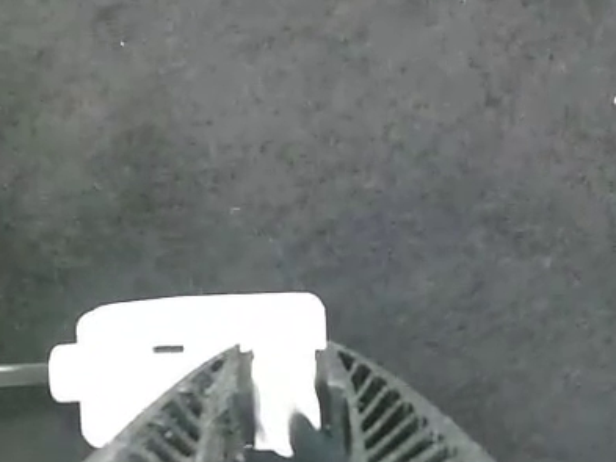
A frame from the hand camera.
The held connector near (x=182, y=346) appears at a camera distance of 14.1 cm.
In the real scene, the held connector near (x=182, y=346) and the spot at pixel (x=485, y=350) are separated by 6.7 cm, point to point.
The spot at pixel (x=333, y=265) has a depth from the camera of 16.0 cm.
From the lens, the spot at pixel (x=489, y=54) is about 16.9 cm away.
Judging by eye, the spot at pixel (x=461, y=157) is 16.5 cm from the camera.
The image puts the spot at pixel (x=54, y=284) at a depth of 16.0 cm.
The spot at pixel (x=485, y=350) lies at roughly 15.8 cm from the camera.
